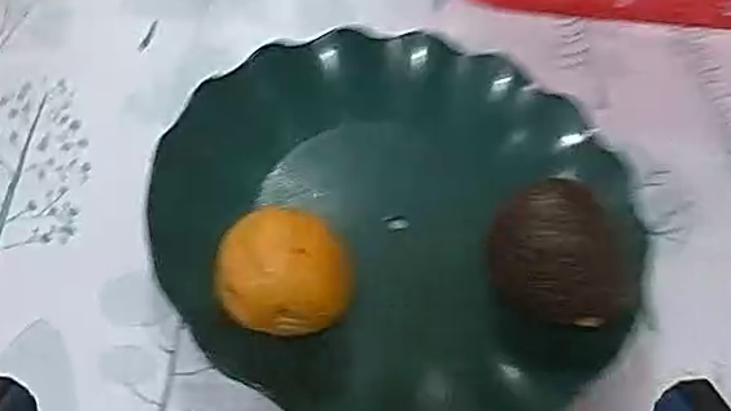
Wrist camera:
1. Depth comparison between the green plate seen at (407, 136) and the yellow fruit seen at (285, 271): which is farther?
the green plate
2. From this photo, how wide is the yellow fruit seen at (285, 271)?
I'd estimate 5.4 cm.
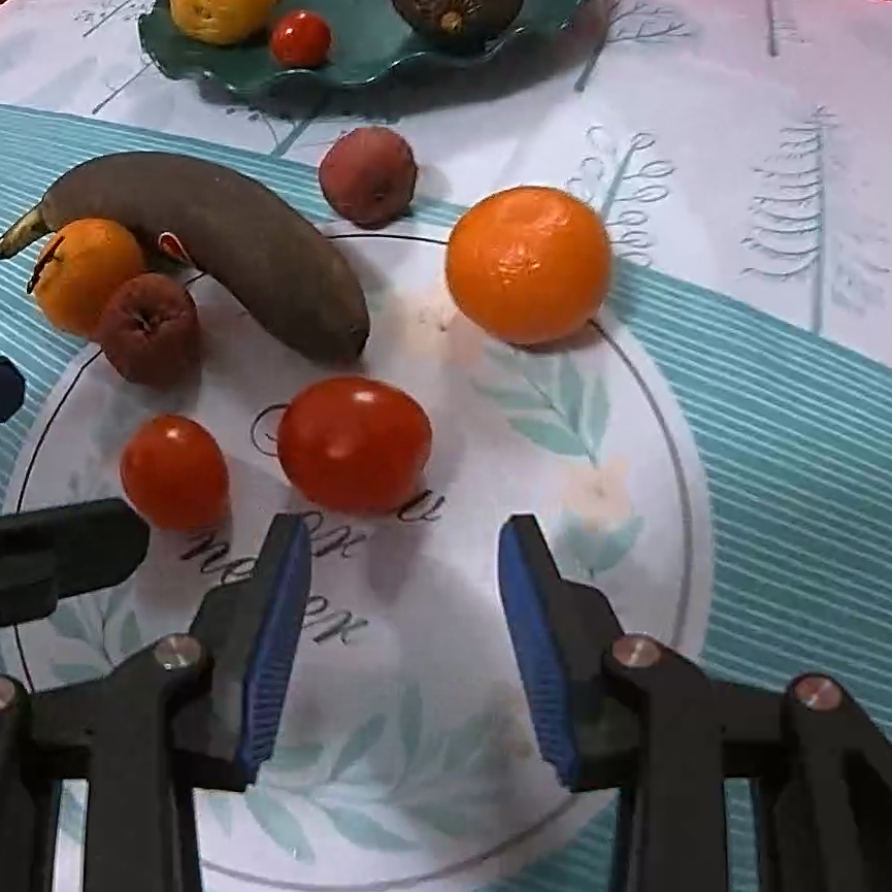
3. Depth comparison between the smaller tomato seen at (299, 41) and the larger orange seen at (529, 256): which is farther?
the smaller tomato
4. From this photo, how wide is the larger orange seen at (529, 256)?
I'd estimate 4.3 cm.
